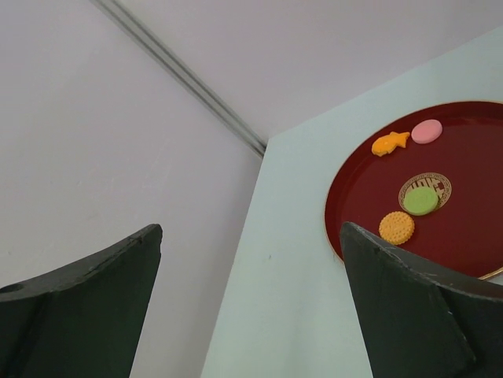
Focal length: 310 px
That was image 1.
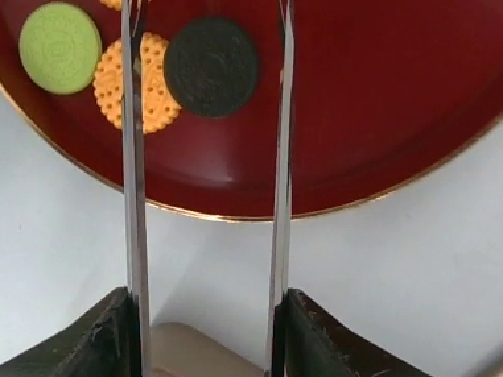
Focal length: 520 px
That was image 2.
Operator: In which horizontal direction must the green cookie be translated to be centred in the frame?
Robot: right
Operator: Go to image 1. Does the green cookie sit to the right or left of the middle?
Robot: right
